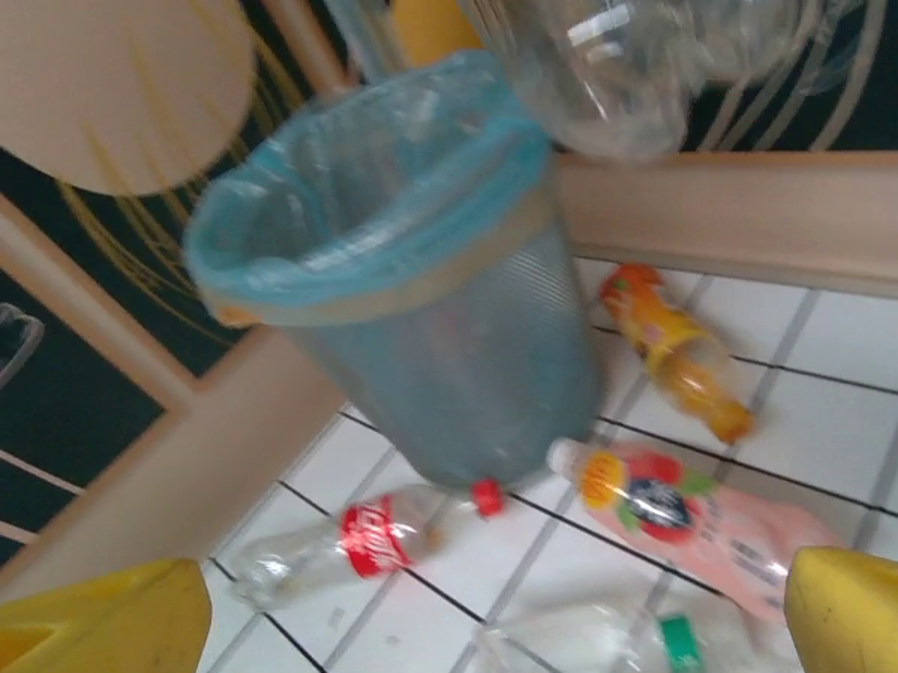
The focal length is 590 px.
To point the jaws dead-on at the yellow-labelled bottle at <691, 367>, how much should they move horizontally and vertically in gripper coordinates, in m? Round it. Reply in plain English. Move the gripper 0.17 m to the right and 0.14 m down.
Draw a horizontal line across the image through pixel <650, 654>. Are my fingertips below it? No.
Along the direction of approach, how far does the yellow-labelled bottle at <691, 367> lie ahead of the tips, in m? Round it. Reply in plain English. Close to 0.36 m.
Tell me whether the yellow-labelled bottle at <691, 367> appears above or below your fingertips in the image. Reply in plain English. In the image, the yellow-labelled bottle at <691, 367> is above the fingertips.
